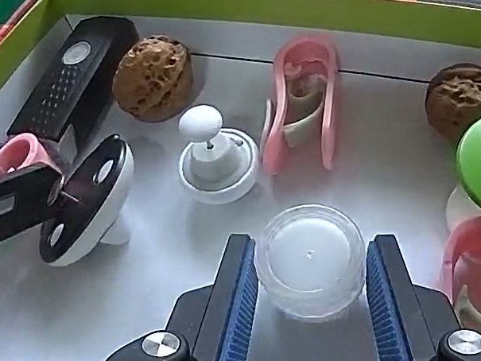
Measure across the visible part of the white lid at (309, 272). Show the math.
Physical span ≈ 3.0 cm
Opposite edges: (306, 321), (314, 204)
Apparent span = √((314 − 306)² + (321 − 204)²) = 117 px
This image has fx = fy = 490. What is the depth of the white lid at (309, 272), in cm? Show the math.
Distance = focal length × physical span / apparent span = 490 × 3.0 / 117 = 12.6 cm
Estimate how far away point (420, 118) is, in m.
0.16
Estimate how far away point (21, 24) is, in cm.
18.1
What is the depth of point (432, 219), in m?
0.14
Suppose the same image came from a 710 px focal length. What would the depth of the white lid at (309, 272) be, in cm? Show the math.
Distance = focal length × physical span / apparent span = 710 × 3.0 / 117 = 18.2 cm
